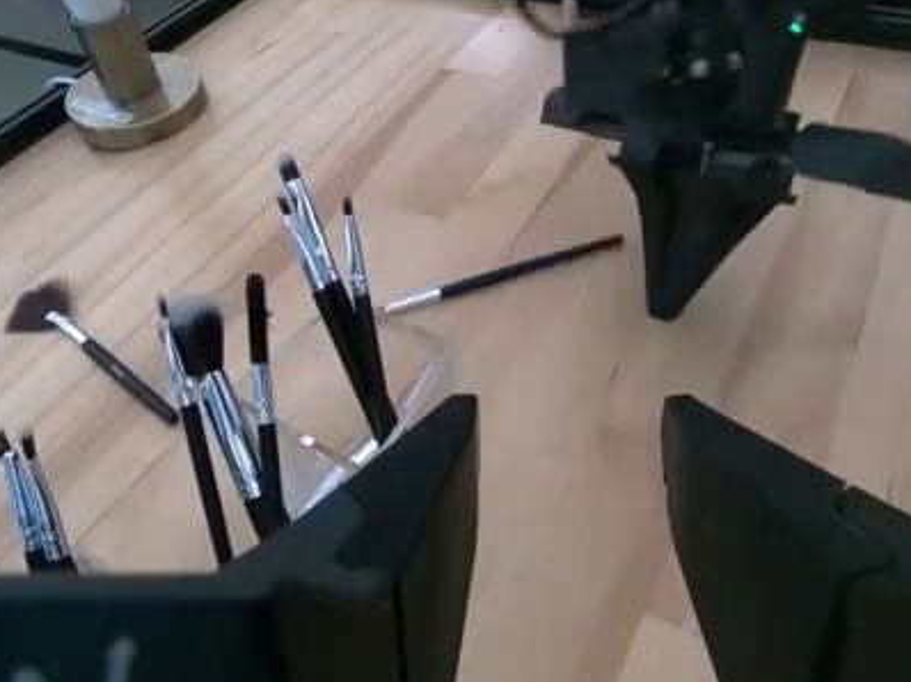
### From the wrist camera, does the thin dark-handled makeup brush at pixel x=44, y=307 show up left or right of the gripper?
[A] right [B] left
B

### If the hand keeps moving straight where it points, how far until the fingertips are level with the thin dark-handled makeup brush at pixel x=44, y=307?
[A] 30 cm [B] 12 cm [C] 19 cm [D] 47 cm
A

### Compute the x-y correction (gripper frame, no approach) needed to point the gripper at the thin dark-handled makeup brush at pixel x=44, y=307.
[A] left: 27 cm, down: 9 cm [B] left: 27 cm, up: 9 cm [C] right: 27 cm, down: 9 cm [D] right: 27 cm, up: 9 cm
A

